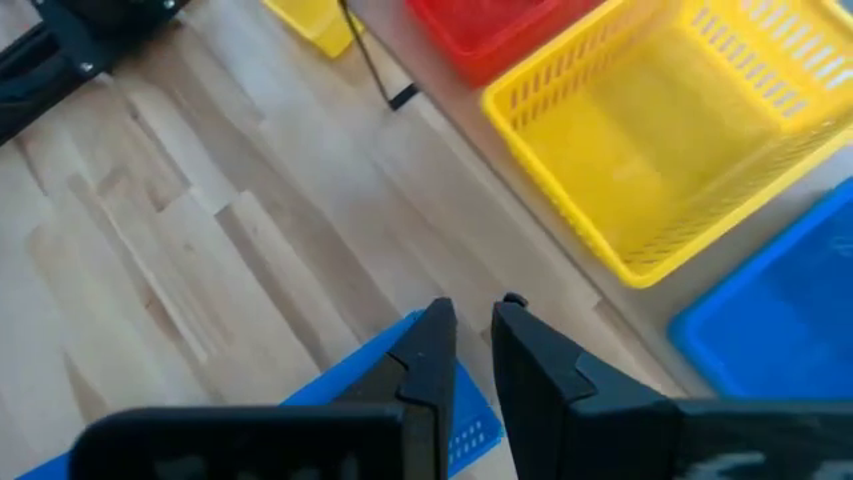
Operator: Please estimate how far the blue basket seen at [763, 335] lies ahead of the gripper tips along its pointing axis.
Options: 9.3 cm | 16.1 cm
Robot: 9.3 cm
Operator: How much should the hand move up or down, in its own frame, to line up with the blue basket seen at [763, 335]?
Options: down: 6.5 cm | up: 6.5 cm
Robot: down: 6.5 cm
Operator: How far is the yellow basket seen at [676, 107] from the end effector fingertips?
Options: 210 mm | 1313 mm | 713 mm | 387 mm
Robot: 210 mm
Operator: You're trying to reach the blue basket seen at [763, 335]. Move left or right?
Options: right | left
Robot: right
